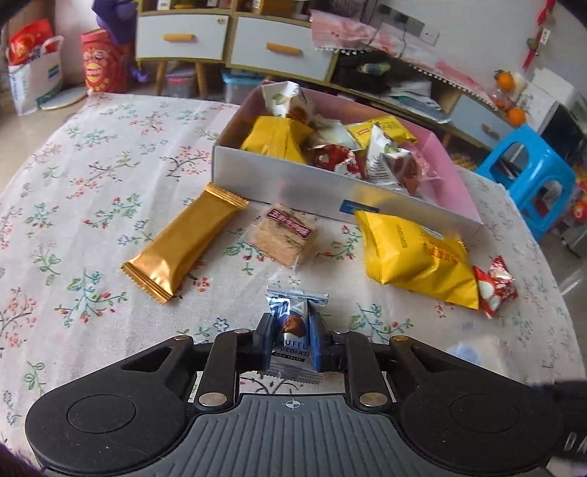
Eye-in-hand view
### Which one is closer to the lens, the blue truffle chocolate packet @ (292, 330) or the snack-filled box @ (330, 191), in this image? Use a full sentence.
Comparing how far the blue truffle chocolate packet @ (292, 330) and the snack-filled box @ (330, 191) are from the camera, the nearer is the blue truffle chocolate packet.

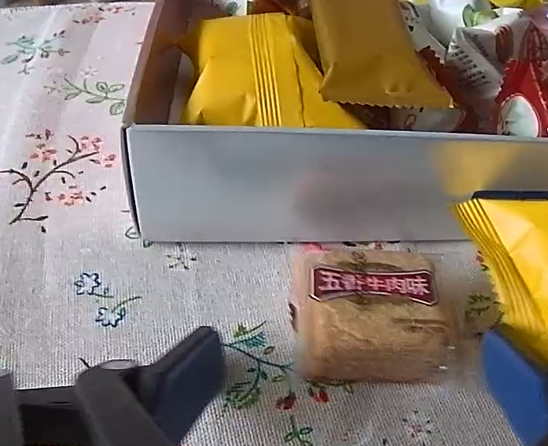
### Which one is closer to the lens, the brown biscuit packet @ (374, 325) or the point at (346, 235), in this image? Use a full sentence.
Comparing how far the brown biscuit packet @ (374, 325) and the point at (346, 235) are from the camera, the nearer is the brown biscuit packet @ (374, 325).

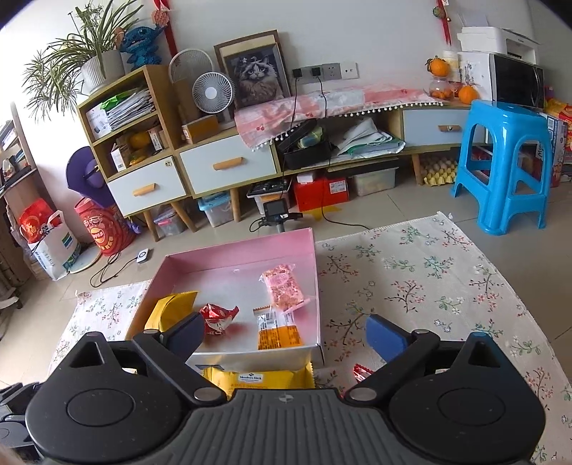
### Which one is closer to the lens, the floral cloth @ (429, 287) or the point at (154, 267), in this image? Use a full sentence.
Comparing how far the floral cloth @ (429, 287) and the point at (154, 267) are from the camera, the nearer is the floral cloth @ (429, 287).

